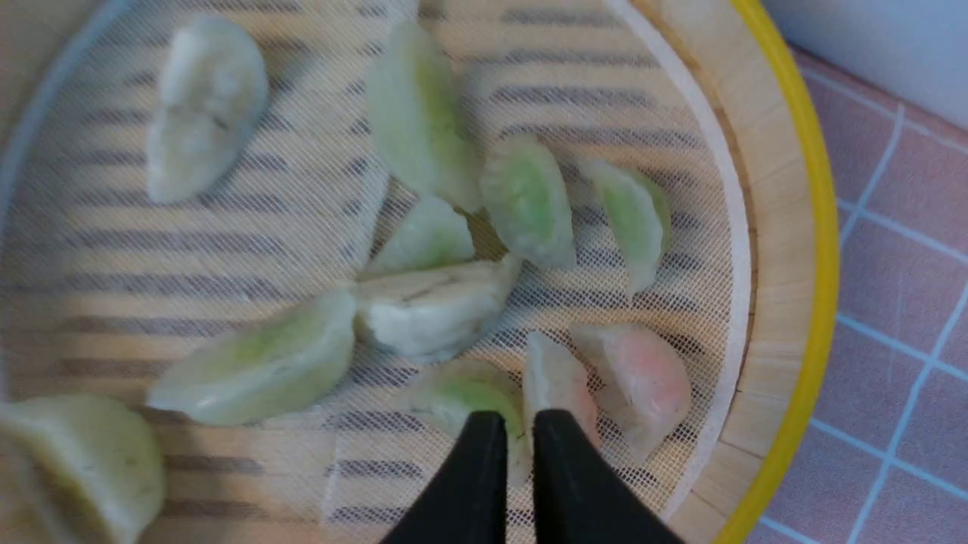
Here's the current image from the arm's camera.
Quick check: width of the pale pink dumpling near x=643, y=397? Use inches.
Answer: 1.2
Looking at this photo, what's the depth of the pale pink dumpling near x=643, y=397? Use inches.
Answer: 8.7
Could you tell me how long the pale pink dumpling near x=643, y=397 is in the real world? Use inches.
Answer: 1.6
